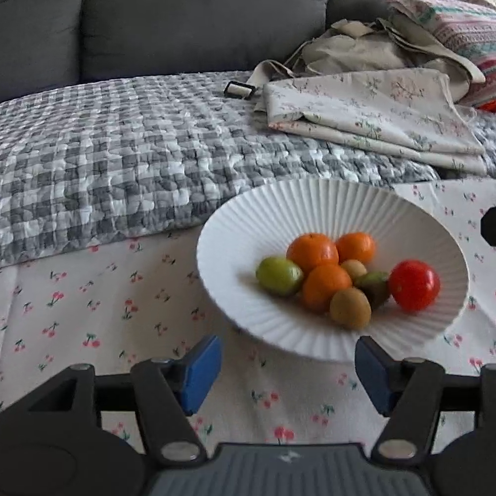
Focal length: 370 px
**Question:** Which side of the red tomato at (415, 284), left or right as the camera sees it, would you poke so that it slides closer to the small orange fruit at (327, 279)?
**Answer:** right

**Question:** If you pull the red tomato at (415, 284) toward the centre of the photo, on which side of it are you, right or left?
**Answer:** left

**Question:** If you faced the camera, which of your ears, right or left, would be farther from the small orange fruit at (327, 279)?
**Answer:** right

